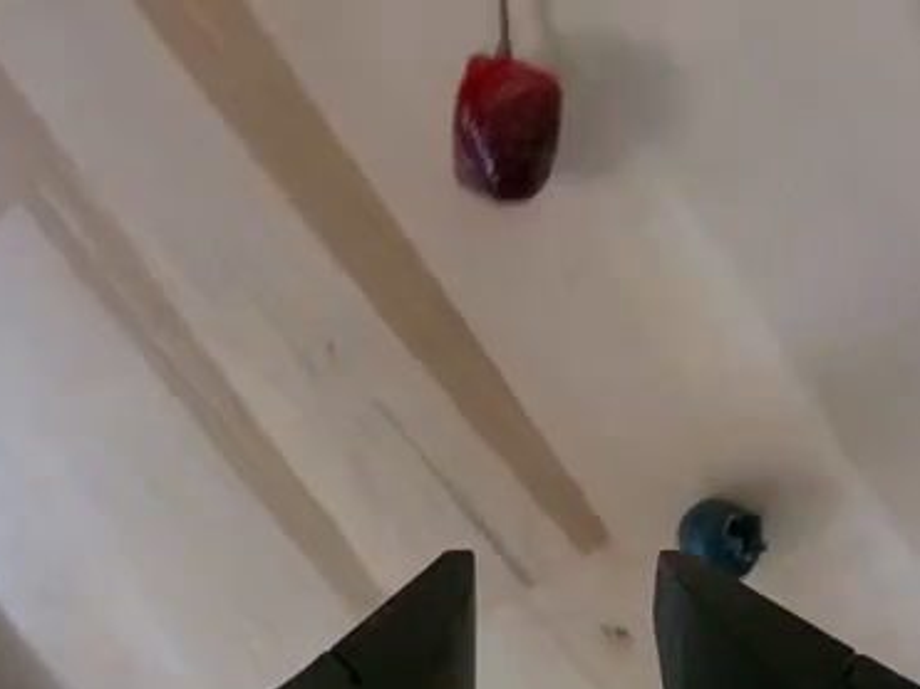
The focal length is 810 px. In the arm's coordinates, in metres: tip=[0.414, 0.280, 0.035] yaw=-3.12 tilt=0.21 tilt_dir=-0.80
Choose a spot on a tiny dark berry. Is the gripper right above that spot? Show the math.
Tiny dark berry: at (717, 531)
Spot straight below the gripper: (594, 511)
Gap right in the image ≈ 0.022 m
Gap up in the image ≈ -0.001 m
Image right, in the arm's axes = (cos(yaw), sin(yaw)) = (cos(-3.12), sin(-3.12)) = (-1.000, -0.022)
Image up, in the arm's axes = (-sin(yaw), cos(yaw)) = (0.022, -1.000)
Move = gap right * image right + gap up * image up = 0.022 * (-1.000, -0.022) + (-0.001) * (0.022, -1.000) = (-0.022, 0.001) m
Target = tip + move = (0.414, 0.280) + (-0.022, 0.001) = (0.392, 0.281) m
Length of the move = sqrt((-0.022)^2 + 0.001^2) = 0.022 m
Lined up (within 0.02 m)? 0.022 >= 0.02, so no
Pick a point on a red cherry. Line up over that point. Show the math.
Red cherry: at (507, 125)
Spot straight below the gripper: (594, 511)
Gap right in the image ≈ -0.014 m
Gap up in the image ≈ 0.066 m
Image right, in the arm's axes = (cos(yaw), sin(yaw)) = (cos(-3.12), sin(-3.12)) = (-1.000, -0.022)
Image up, in the arm's axes = (-sin(yaw), cos(yaw)) = (0.022, -1.000)
Move = gap right * image right + gap up * image up = -0.014 * (-1.000, -0.022) + 0.066 * (0.022, -1.000) = (0.015, -0.066) m
Target = tip + move = (0.414, 0.280) + (0.015, -0.066) = (0.429, 0.214) m
Length of the move = sqrt(0.015^2 + (-0.066)^2) = 0.068 m
Lined up to begin with (within 0.02 m)? 0.068 >= 0.02, so no
